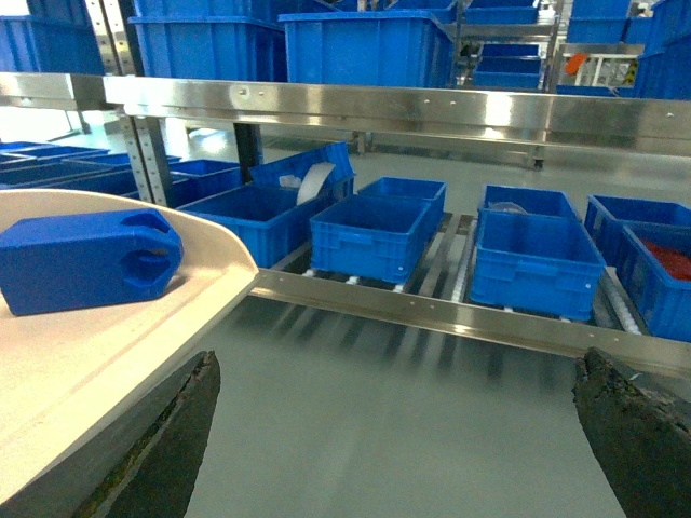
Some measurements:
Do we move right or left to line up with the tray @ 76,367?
From what I can see, left.
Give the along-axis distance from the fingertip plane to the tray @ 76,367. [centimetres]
About 8.6 cm, forward only.
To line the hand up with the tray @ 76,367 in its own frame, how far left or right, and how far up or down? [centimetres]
The gripper should go 15.3 cm to the left and 8.5 cm down.
